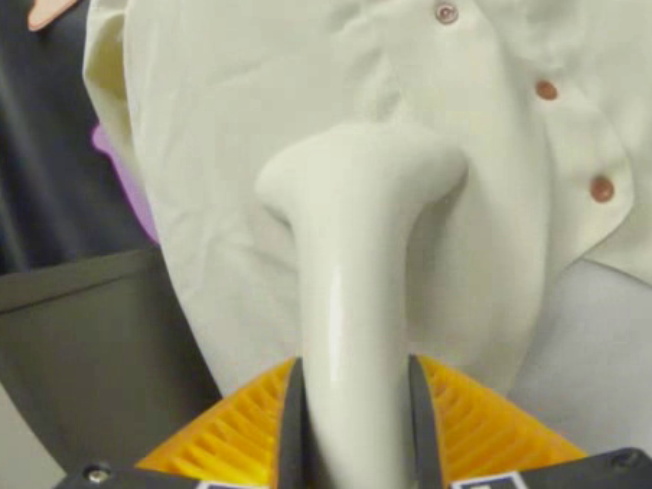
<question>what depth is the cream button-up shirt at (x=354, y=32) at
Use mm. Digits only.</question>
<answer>261</answer>
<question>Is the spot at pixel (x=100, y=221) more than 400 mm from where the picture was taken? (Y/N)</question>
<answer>Y.</answer>
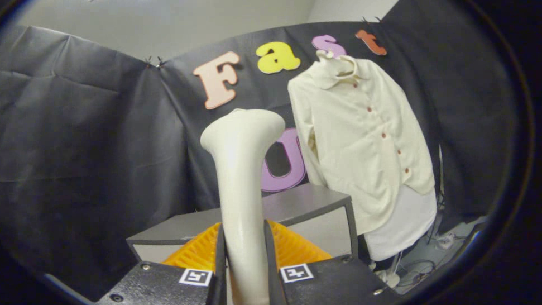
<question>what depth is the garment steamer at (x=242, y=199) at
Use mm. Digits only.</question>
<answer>135</answer>
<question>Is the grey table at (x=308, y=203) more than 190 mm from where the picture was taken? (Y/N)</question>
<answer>Y.</answer>
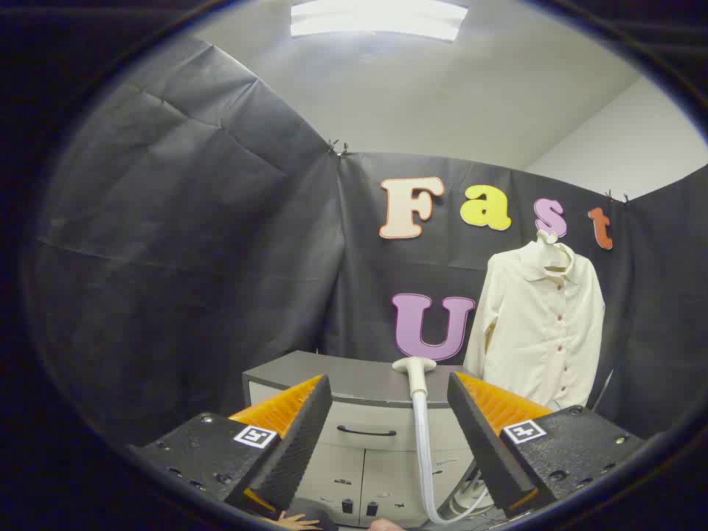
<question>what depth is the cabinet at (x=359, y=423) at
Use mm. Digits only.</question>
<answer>341</answer>
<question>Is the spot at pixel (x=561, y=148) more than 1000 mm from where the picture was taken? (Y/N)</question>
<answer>Y.</answer>
